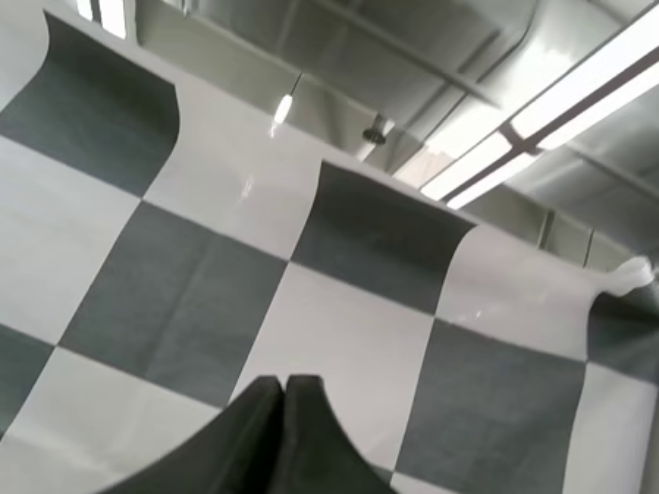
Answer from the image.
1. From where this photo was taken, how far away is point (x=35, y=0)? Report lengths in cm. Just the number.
55.9
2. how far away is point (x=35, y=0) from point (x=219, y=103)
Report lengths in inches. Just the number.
7.9
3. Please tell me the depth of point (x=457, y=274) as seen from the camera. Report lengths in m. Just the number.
0.581
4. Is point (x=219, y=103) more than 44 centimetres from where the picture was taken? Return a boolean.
true
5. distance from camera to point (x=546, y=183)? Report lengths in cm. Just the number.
294.3
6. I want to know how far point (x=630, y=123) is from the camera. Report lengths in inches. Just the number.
94.6
